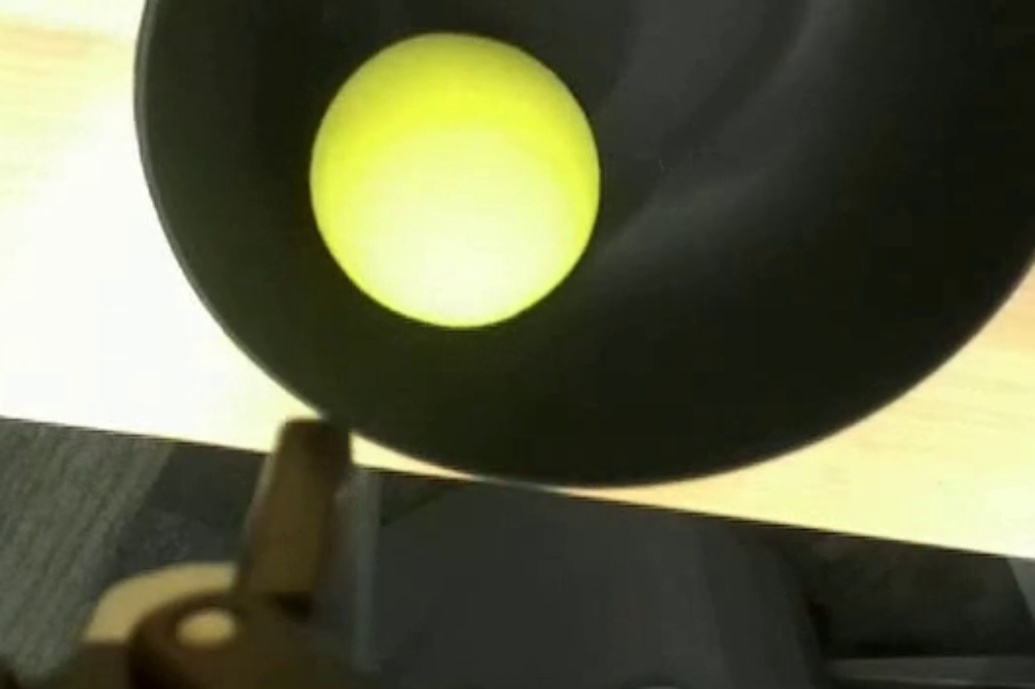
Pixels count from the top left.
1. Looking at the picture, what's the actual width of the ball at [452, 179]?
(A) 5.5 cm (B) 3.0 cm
(A)
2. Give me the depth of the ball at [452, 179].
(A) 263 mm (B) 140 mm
(A)
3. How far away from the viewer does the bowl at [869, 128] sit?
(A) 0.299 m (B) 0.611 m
(A)
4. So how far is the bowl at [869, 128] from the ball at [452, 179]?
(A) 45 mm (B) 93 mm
(B)
